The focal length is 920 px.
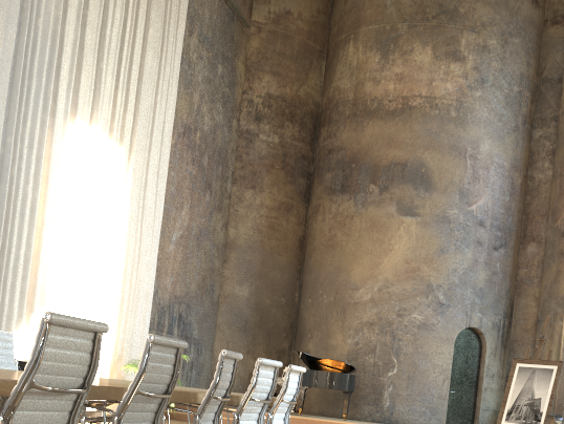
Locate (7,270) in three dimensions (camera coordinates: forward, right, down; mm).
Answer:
(12398, -3585, 783)

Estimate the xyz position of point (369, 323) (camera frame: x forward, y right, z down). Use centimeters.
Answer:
(1960, 187, 237)

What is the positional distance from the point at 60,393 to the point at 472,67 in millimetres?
18114

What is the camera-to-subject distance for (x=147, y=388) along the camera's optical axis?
14.1ft

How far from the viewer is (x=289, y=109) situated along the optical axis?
870 inches

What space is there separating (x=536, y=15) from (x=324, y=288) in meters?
7.83

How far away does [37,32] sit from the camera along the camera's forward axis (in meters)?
13.0

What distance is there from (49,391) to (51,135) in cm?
1043

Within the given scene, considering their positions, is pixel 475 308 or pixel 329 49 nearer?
pixel 475 308

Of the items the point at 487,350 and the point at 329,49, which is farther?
the point at 329,49

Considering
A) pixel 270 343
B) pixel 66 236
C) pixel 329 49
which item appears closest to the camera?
pixel 66 236

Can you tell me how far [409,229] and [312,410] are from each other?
4.49 meters

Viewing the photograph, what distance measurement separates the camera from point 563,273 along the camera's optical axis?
1974 centimetres

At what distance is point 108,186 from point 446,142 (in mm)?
8110

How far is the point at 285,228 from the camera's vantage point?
856 inches

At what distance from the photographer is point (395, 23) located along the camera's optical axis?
2091 cm

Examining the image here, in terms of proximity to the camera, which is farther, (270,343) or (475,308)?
(270,343)

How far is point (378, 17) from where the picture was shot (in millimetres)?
21168

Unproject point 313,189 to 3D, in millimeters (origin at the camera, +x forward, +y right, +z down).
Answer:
(22043, 761, -507)

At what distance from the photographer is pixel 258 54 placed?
863 inches

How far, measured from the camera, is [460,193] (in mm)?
19957

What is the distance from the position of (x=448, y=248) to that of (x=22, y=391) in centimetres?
1701

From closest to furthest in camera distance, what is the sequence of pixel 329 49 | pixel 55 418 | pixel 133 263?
pixel 55 418 → pixel 133 263 → pixel 329 49
